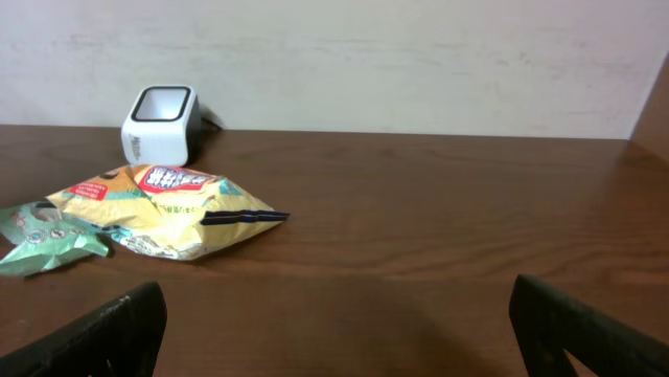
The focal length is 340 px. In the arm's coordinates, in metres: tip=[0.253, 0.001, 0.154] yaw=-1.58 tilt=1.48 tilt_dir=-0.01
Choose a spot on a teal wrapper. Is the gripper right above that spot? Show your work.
Teal wrapper: pixel (52, 241)
Spot straight below the gripper: below the image
Error right in the image: about -0.260 m
Error up in the image: about 0.179 m
Image right, in the arm's axes = (cos(yaw), sin(yaw)) = (cos(-1.58), sin(-1.58)) = (-0.009, -1.000)
Image up, in the arm's axes = (-sin(yaw), cos(yaw)) = (1.000, -0.009)
Move = error right * image right + error up * image up = -0.260 * (-0.009, -1.000) + 0.179 * (1.000, -0.009) = (0.181, 0.258) m
Goal = tip + move = (0.253, 0.001) + (0.181, 0.258) = (0.434, 0.259) m
Length of the move = sqrt(0.181^2 + 0.258^2) = 0.315 m
Lined up (within 0.02 m)? 0.315 >= 0.02, so no
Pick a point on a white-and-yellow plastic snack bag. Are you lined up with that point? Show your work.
White-and-yellow plastic snack bag: pixel (175, 213)
Spot straight below the gripper: below the image
Error right in the image: about -0.152 m
Error up in the image: about 0.205 m
Image right, in the arm's axes = (cos(yaw), sin(yaw)) = (cos(-1.58), sin(-1.58)) = (-0.009, -1.000)
Image up, in the arm's axes = (-sin(yaw), cos(yaw)) = (1.000, -0.009)
Move = error right * image right + error up * image up = -0.152 * (-0.009, -1.000) + 0.205 * (1.000, -0.009) = (0.206, 0.150) m
Goal = tip + move = (0.253, 0.001) + (0.206, 0.150) = (0.459, 0.151) m
Length of the move = sqrt(0.206^2 + 0.150^2) = 0.255 m
Lined up (within 0.02 m)? 0.255 >= 0.02, so no
